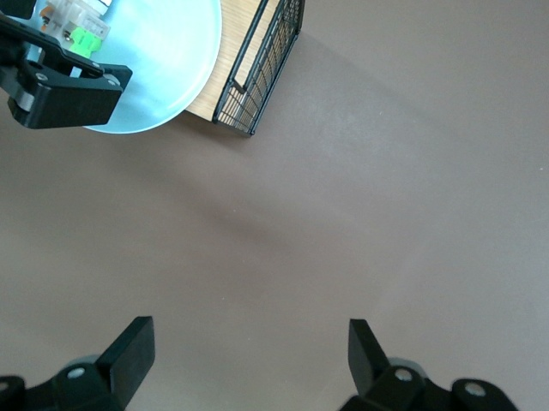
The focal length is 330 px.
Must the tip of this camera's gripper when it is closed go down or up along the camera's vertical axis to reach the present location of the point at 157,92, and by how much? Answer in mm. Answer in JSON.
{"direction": "up", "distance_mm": 163}

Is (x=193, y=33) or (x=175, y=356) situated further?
(x=175, y=356)

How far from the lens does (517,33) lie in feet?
1.406

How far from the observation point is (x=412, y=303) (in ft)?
1.641

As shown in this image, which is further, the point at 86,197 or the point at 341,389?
the point at 341,389

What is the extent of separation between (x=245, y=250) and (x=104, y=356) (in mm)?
379

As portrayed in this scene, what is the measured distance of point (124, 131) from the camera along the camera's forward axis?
294 millimetres

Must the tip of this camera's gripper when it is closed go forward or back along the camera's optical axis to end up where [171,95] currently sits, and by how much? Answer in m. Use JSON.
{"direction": "forward", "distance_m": 0.131}

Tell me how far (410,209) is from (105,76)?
40.6 cm

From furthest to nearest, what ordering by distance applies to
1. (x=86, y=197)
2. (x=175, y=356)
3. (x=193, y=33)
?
(x=175, y=356) > (x=86, y=197) > (x=193, y=33)

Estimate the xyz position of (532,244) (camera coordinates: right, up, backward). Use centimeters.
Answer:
(37.2, -5.5, -47.8)

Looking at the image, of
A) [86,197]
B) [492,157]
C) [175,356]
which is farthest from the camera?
[175,356]

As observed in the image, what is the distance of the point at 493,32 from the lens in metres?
0.429

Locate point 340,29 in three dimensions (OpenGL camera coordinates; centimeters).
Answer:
(8.5, 23.5, -43.5)

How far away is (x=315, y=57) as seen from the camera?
0.443m

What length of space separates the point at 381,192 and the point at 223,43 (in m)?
0.294

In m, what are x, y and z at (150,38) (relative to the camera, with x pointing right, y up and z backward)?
(-0.112, 0.150, -0.292)

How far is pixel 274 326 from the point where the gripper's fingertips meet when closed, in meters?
0.374

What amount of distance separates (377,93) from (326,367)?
0.421 metres

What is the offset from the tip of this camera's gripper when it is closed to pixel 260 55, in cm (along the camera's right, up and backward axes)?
(-0.2, 17.9, -9.6)

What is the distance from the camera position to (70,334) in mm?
530

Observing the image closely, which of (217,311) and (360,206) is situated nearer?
(360,206)

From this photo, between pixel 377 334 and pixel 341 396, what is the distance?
12.4 cm

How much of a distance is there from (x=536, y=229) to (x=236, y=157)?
0.444 meters

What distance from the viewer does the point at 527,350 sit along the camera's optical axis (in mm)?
508

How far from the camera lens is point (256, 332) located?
0.518 meters

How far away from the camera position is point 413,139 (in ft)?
1.499
